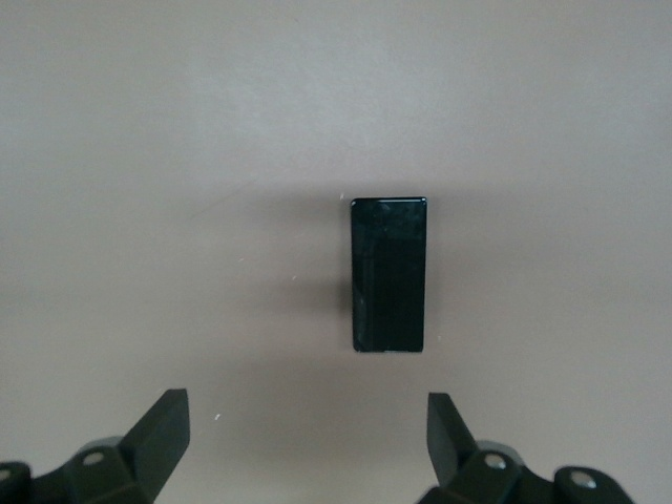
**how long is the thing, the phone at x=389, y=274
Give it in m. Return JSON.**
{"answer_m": 0.153}

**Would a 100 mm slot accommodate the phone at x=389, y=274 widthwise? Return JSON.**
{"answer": true}

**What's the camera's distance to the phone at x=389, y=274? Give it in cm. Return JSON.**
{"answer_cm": 38.5}

